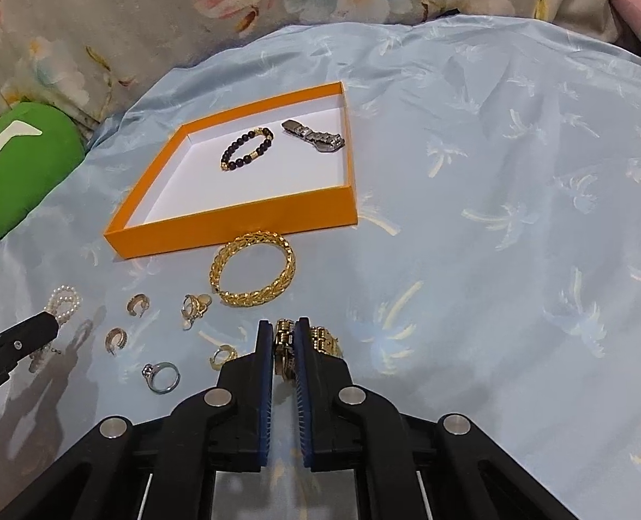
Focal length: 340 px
[INFO] extra camera distance the spot at 64,178 compared to the spot at 419,368: 0.342m.
[INFO] distance camera to the spot at 389,197: 0.234m.
[INFO] farther from lens, the spot at 270,159 or the spot at 351,255: The spot at 270,159.
[INFO] the spot at 189,203 depth: 0.296m.
